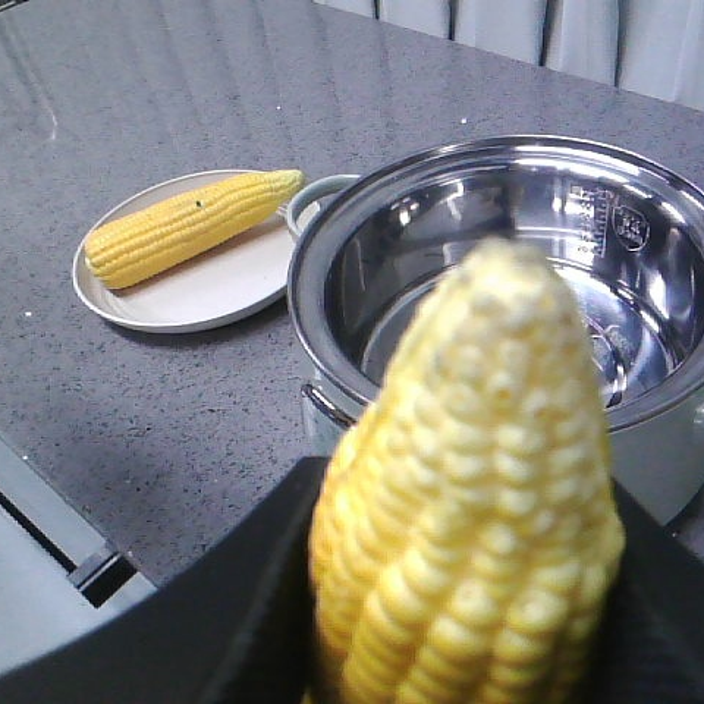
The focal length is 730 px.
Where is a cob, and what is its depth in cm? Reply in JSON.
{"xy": [467, 543], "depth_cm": 7.8}
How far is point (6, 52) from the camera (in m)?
0.955
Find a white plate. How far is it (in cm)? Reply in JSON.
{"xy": [235, 279], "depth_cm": 58.7}
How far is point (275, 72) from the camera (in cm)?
85.3
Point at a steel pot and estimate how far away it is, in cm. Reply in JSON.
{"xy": [654, 264], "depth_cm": 42.3}
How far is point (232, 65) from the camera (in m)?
0.876
